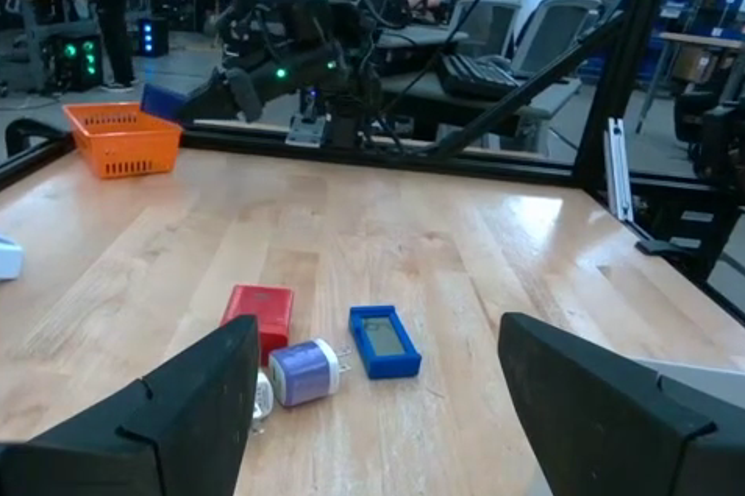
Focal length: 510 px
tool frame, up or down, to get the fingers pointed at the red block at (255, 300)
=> down
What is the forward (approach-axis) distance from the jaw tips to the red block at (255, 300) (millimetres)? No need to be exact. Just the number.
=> 225
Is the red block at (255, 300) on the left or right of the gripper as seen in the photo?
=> left
